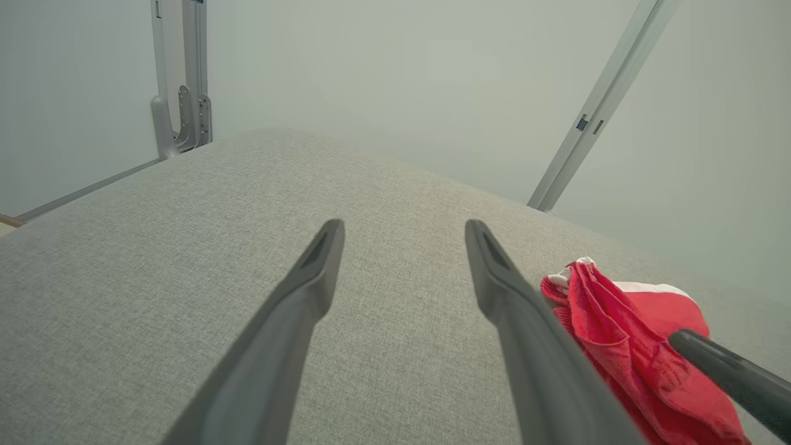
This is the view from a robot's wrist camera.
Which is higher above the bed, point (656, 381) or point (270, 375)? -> Point (270, 375)
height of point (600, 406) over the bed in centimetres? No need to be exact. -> 16 centimetres
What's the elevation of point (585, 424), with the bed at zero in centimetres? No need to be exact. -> 16 centimetres
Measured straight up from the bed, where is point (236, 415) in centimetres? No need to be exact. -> 14 centimetres
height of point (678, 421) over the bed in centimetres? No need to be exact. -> 4 centimetres
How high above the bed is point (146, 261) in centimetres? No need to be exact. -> 0 centimetres
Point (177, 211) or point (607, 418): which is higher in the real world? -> Point (607, 418)
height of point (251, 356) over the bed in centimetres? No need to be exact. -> 14 centimetres
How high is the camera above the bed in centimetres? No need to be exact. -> 21 centimetres
